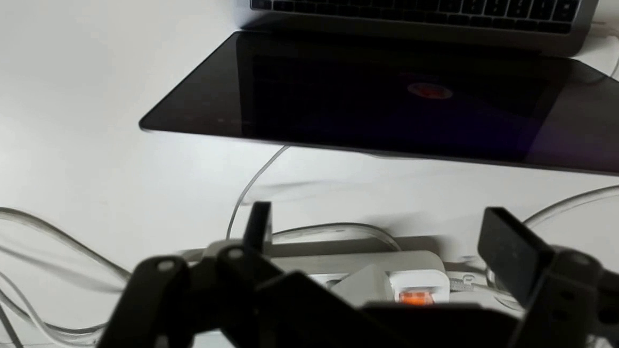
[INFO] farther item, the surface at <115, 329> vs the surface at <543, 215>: The surface at <543, 215>.
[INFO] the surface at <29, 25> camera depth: 36.5 centimetres.
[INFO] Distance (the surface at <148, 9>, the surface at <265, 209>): 29.2 centimetres.
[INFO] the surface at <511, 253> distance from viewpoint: 13.8 centimetres.
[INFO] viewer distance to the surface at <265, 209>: 14.9 centimetres.
